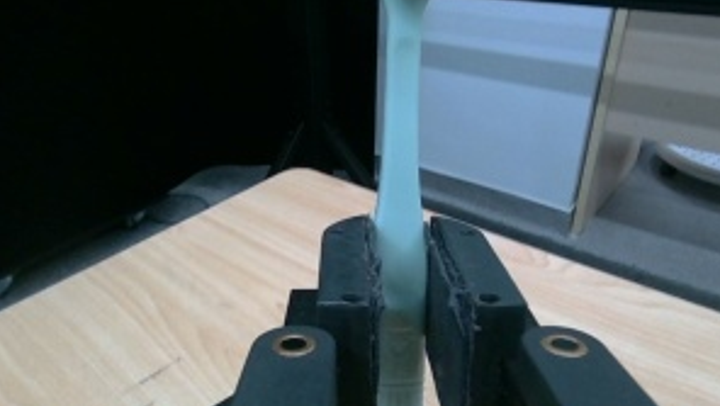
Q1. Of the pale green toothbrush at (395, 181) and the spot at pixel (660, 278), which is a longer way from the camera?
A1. The spot at pixel (660, 278).

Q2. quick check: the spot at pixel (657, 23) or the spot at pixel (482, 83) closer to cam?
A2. The spot at pixel (657, 23).

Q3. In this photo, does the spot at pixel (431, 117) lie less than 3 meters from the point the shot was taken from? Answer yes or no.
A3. Yes.

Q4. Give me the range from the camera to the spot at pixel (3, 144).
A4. 1.17 meters.

